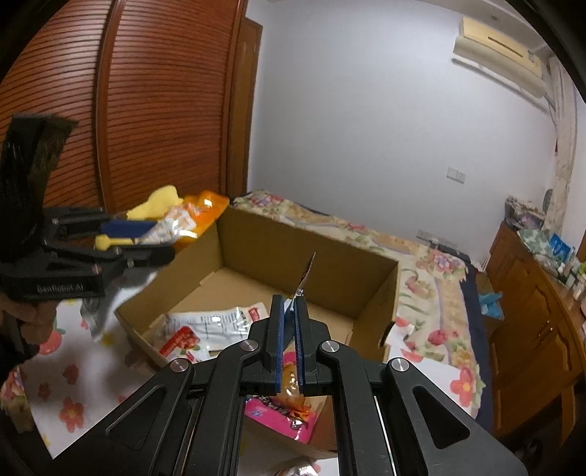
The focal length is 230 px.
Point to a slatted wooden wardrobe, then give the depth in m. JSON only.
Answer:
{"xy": [147, 109], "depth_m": 0.651}

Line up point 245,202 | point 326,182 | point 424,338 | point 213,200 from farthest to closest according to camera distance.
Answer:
point 326,182 > point 245,202 > point 424,338 > point 213,200

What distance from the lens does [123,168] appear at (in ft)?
2.200

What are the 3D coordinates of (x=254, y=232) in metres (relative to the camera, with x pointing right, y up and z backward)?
(-0.051, 0.015, -0.352)

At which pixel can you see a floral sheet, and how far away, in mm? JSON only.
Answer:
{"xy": [440, 278], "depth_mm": 915}

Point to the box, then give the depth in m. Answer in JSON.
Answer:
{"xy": [329, 256], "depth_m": 0.309}

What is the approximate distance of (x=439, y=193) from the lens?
5.011 feet

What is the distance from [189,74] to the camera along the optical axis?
73.3 cm

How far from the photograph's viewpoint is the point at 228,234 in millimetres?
379

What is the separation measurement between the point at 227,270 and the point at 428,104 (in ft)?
6.085

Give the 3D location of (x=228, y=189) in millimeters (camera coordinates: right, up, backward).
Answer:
(-360, 326, -1322)

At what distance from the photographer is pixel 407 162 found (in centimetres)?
156.0

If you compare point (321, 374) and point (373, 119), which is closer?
point (321, 374)

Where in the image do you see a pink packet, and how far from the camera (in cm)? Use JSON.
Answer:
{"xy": [281, 413], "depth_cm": 18.3}

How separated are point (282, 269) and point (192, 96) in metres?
0.953

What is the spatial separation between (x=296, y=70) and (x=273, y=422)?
223.0 centimetres

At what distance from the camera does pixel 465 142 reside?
1226 mm

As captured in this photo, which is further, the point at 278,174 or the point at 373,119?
the point at 278,174

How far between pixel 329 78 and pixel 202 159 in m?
1.325

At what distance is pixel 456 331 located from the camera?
0.627 metres

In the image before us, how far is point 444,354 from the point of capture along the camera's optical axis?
546 mm
